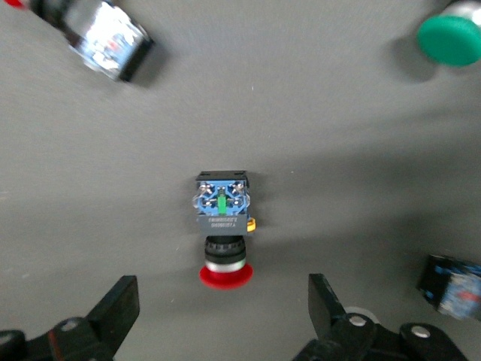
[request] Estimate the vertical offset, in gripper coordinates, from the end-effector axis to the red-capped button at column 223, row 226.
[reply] Move the gripper 31 mm up.
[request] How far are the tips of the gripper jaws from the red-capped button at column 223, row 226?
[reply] 47 mm away.
